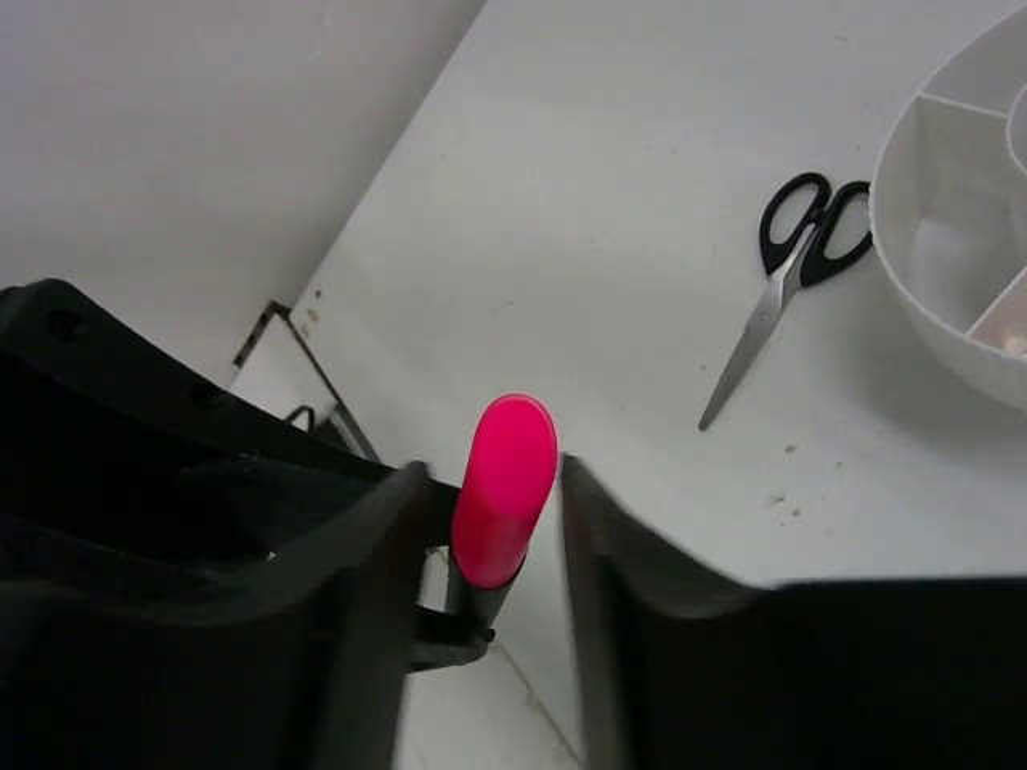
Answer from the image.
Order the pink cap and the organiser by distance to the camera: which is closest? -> Looks like the pink cap.
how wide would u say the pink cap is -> Somewhere near 1.6cm.
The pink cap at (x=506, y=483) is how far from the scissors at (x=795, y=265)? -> Straight line: 29.5cm.
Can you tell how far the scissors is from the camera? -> That's 34.9cm.
